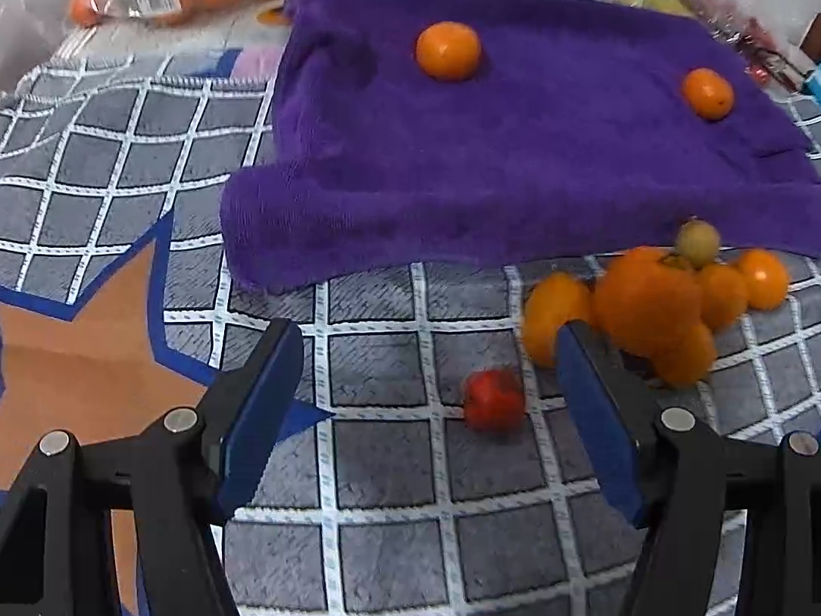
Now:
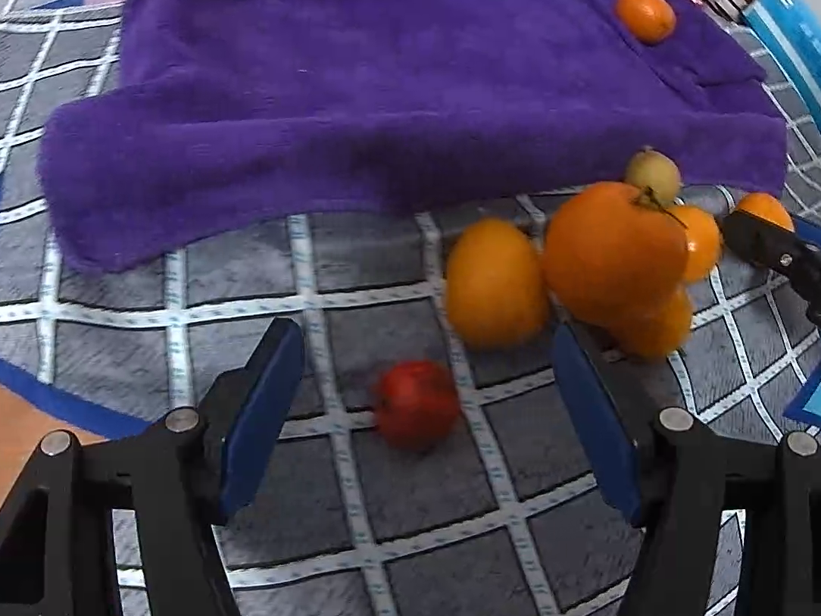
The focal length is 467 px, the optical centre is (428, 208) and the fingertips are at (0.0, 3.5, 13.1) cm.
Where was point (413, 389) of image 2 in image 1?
[493, 390]
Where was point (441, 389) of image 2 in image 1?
[513, 395]
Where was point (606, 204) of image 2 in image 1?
[639, 262]
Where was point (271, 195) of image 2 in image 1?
[398, 247]
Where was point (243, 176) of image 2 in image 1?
[378, 231]
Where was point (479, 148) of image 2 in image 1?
[555, 218]
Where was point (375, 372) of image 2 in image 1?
[465, 379]
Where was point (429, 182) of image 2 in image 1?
[517, 242]
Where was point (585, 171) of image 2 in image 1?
[640, 237]
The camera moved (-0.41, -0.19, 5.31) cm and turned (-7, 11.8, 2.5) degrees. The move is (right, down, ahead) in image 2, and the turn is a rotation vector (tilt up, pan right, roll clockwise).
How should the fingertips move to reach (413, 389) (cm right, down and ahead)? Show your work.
Match in image 1: (493, 390)
Lens distortion: small
Corrected for the turn = (493, 390) rotated by (7, -11.8, -2.5) degrees = (402, 325)
Parallax in y = 325 - 389 = -64 px
Pixels from centre = 325 - 208 = 117 px
Depth = (focal length * move down - pixels from centre * move ahead) / parallax = (467 * (-0.19) - 117 * 5.31) / (-64) = (-88.73 - 621.27) / (-64) = -710 / (-64) = 11.1 cm
Right of the camera ≈ -0.4 cm
Down from the camera ≈ 4.5 cm
From the fingertips = (right, down, depth) - fingertips = (-0.4, 4.5, 11.1) - (0.0, 3.5, 13.1) = (-0.4, 1.0, -2.0) cm
Is that point where the fingertips would close? yes
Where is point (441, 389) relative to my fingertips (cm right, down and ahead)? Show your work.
Match in image 1: (513, 395)
Lens distortion: too large to triangulate
Depth by eye ≈ 11.6 cm
Right of the camera ≈ 0.4 cm
Down from the camera ≈ 4.7 cm
From the fingertips = (right, down, depth) - fingertips = (0.4, 4.7, 11.6) - (0.0, 3.5, 13.1) = (0.4, 1.2, -1.5) cm
Is that point where the fingertips would close? yes
